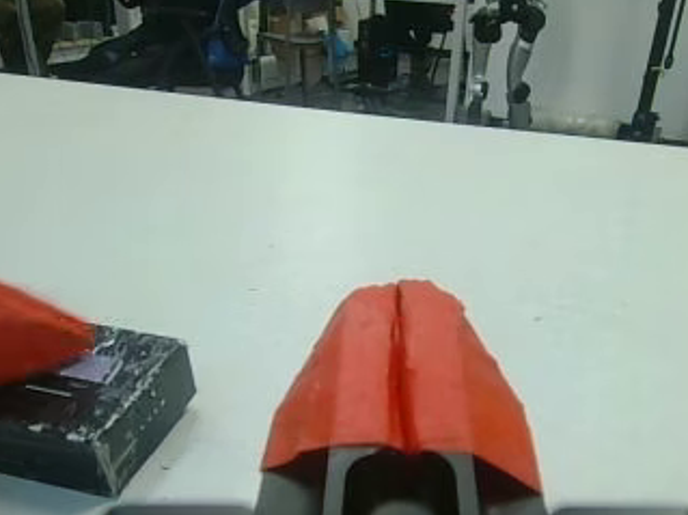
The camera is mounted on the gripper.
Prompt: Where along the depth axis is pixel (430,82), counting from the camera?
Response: 369.0 centimetres.

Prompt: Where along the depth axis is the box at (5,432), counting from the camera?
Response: 20.0 centimetres.

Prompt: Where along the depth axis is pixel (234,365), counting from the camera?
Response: 26.9 centimetres.

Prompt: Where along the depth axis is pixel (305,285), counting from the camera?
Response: 33.9 centimetres.

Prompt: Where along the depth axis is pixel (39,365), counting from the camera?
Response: 21.5 centimetres.

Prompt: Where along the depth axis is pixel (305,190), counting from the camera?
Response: 47.8 centimetres.

